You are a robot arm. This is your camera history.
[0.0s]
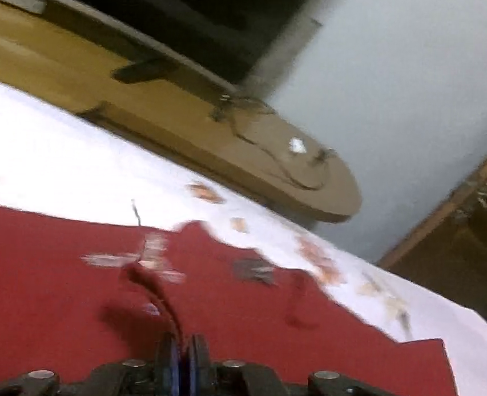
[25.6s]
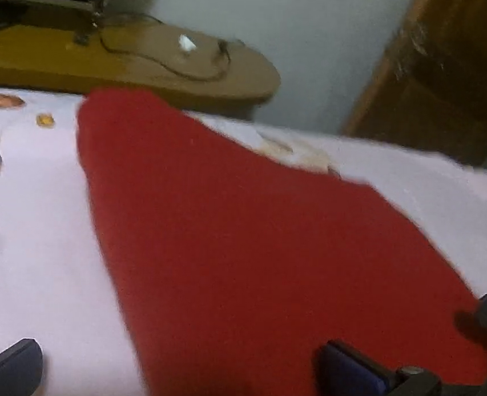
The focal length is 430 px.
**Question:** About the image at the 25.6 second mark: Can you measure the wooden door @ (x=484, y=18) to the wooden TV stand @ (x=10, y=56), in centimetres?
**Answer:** 147.8

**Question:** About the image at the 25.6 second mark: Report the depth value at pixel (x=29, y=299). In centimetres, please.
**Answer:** 15.9

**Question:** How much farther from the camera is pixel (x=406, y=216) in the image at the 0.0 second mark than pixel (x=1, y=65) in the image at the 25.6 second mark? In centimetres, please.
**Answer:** 100.6

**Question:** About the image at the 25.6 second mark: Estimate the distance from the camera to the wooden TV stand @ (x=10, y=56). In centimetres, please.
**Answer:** 53.6

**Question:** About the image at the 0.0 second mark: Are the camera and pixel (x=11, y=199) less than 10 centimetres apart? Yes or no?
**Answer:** No

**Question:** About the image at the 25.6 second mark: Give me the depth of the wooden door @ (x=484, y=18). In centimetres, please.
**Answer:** 126.4

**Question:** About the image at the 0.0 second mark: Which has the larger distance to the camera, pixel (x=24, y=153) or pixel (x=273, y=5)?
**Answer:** pixel (x=273, y=5)

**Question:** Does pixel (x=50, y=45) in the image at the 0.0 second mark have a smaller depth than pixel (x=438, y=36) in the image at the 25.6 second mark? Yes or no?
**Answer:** Yes

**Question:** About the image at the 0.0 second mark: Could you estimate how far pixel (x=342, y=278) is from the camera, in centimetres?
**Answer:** 45.0

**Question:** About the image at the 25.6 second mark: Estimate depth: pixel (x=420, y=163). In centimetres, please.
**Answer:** 64.0

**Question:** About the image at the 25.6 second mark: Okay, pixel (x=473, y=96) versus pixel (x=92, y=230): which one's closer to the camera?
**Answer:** pixel (x=92, y=230)

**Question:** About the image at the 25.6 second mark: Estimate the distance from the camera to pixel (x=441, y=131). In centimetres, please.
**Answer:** 155.0

